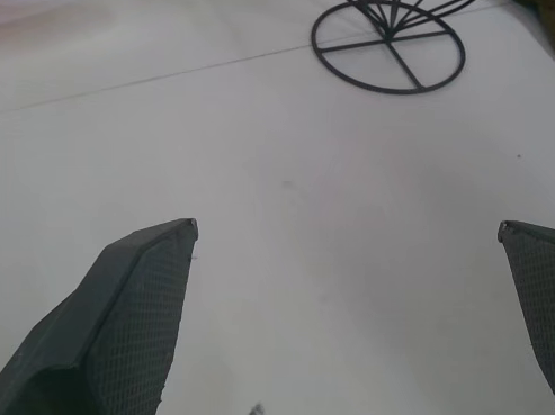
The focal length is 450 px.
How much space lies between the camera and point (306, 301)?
21.9 cm

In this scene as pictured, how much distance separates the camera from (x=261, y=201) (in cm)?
25.7

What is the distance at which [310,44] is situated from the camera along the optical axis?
0.349 m

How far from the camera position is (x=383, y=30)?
0.360m

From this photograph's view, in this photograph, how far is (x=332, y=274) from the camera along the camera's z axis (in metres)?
0.228

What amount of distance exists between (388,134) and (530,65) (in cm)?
15.3

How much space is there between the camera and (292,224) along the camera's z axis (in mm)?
247

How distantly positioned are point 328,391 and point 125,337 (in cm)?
14.6

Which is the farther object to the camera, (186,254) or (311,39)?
(311,39)

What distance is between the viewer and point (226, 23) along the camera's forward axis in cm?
36.5

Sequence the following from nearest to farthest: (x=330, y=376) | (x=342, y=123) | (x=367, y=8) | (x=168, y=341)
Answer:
(x=168, y=341)
(x=330, y=376)
(x=342, y=123)
(x=367, y=8)

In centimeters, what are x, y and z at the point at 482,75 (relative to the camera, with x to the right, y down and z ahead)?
(15.8, -10.2, 33.0)

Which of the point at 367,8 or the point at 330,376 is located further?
the point at 367,8

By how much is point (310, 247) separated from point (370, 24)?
8.89 inches

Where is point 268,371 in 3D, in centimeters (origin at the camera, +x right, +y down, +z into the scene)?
(-0.4, 7.3, 19.8)

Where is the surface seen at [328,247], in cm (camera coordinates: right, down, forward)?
(2.7, 2.2, 23.8)

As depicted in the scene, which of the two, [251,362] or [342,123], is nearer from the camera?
[251,362]

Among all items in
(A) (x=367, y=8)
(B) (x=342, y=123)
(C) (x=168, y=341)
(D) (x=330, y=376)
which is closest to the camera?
(C) (x=168, y=341)

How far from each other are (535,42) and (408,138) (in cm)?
17.8

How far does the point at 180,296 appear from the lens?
9.1cm

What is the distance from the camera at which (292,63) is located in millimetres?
334

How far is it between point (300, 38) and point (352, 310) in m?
0.232

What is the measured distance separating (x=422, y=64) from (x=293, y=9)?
12.2 centimetres
